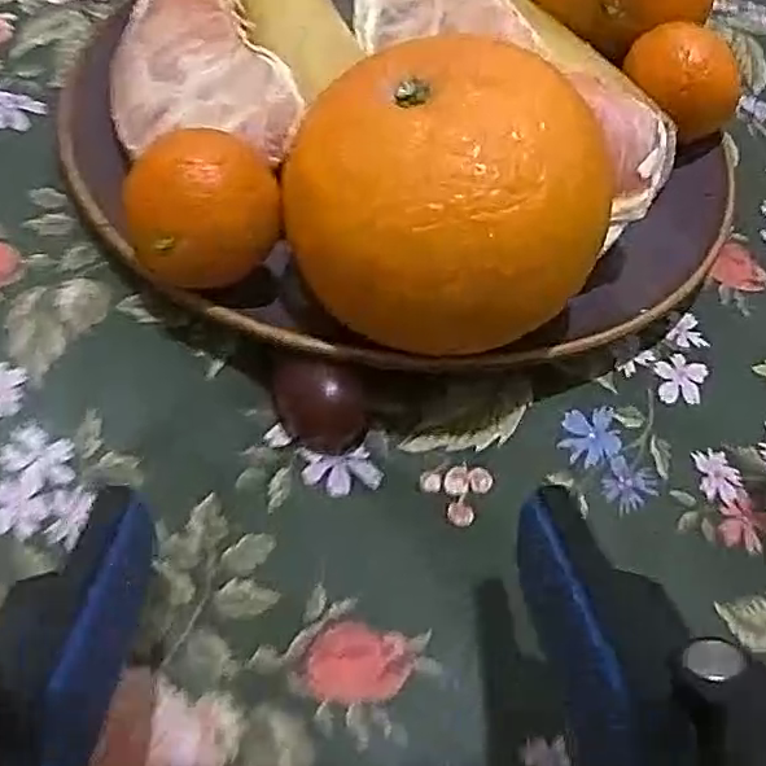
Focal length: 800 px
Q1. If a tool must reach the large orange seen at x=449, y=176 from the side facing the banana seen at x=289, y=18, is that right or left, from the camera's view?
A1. left

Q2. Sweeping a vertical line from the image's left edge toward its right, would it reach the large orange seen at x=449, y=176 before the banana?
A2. no

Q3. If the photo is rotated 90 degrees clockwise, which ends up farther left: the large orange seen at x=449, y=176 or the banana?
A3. the large orange

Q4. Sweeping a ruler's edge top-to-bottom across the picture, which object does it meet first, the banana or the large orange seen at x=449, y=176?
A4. the banana

